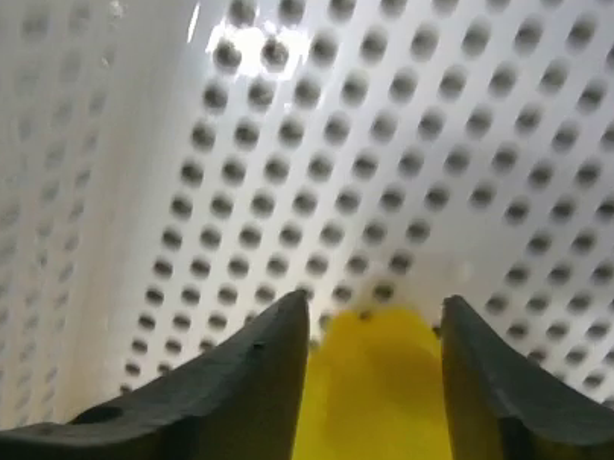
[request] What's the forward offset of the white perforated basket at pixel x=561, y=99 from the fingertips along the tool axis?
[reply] ~3.8 centimetres
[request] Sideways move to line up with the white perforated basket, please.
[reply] right by 4.6 centimetres
